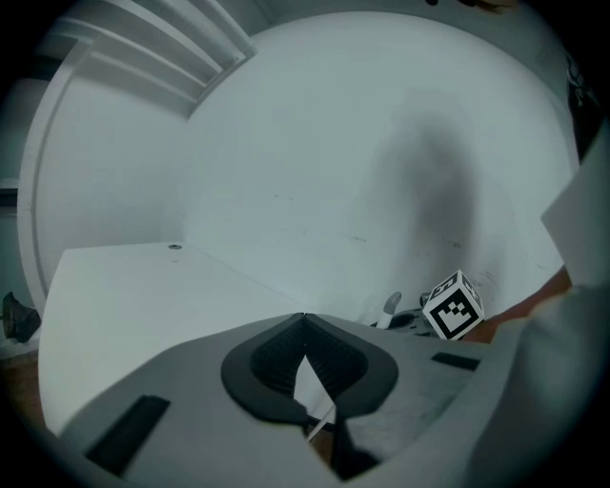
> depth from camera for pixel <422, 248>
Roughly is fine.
That's 33 centimeters.
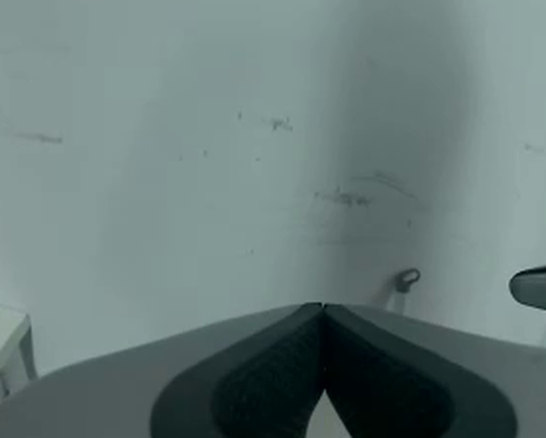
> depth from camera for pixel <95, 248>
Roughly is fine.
That's 37 centimeters.
